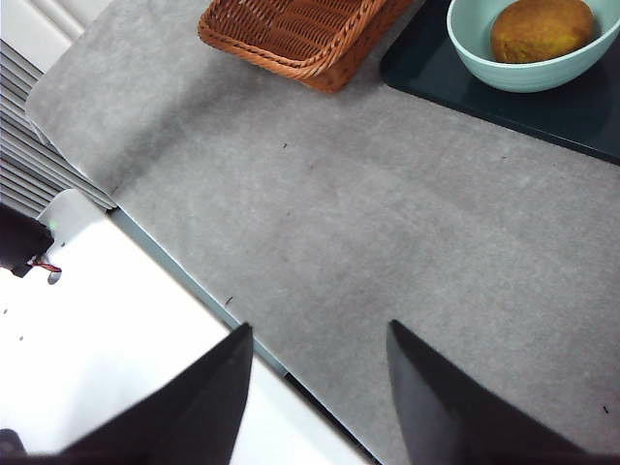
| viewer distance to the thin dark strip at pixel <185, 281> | 0.407 m |
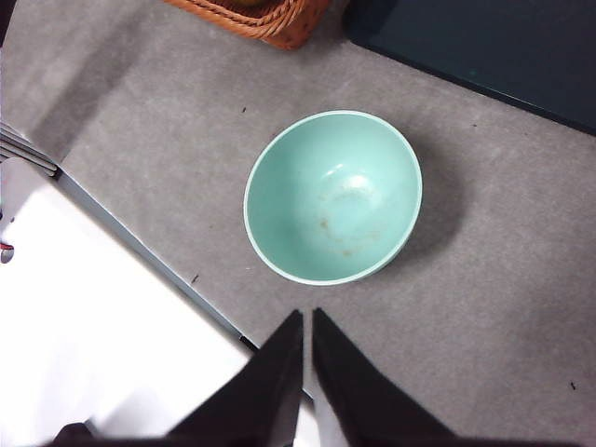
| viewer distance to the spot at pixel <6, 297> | 0.419 m |
